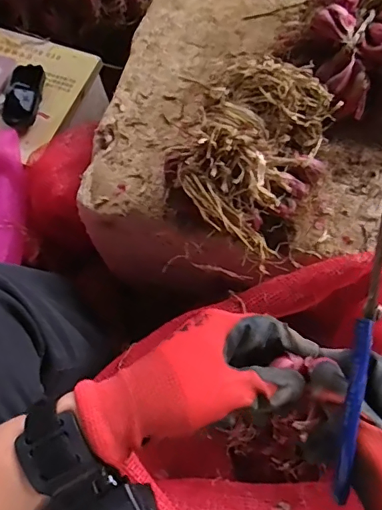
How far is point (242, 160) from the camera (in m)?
0.457
